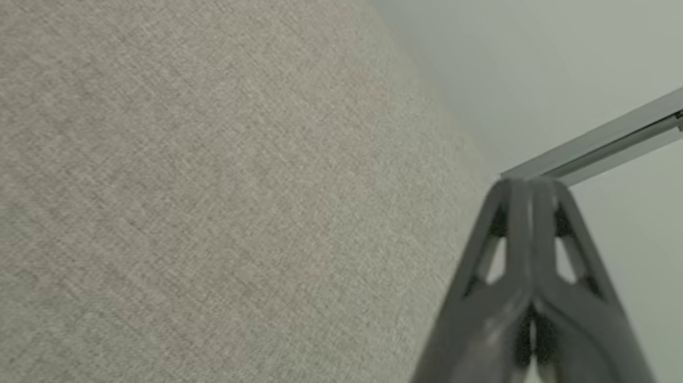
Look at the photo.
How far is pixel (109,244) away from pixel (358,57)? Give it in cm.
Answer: 19.2
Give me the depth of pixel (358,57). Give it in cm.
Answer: 36.8
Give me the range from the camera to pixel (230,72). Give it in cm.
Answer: 28.1
